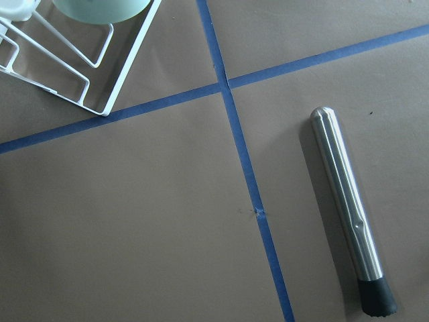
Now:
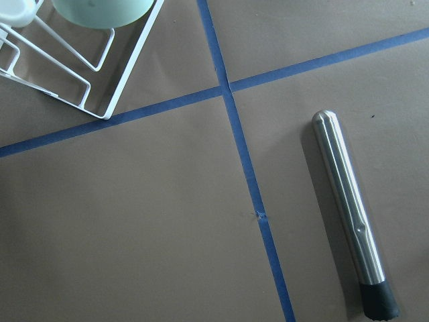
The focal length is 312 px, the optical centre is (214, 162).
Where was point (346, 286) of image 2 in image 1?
[344, 282]
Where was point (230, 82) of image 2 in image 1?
[229, 79]
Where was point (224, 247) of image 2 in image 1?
[222, 244]
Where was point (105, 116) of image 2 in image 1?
[104, 112]
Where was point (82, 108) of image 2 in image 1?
[81, 104]
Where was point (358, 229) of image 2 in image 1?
[356, 226]
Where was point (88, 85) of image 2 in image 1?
[87, 81]
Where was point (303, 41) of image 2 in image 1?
[302, 38]
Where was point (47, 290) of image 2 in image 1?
[46, 286]
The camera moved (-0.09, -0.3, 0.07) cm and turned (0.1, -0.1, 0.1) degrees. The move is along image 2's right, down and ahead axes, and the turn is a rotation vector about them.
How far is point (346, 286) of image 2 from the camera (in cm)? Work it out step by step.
Match in image 1: (344, 282)
Lens distortion: small
Corrected for the turn = (344, 282) rotated by (-0.1, 0.1, -0.1) degrees = (345, 282)
Parallax in y = 282 - 286 = -4 px, too small to triangulate
Depth: about 31.8 cm
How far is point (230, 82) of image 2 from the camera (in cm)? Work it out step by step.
Match in image 1: (229, 79)
Lens distortion: small
Corrected for the turn = (229, 79) rotated by (-0.1, 0.1, -0.1) degrees = (229, 80)
Parallax in y = 80 - 82 = -2 px, too small to triangulate
Depth: about 31.4 cm
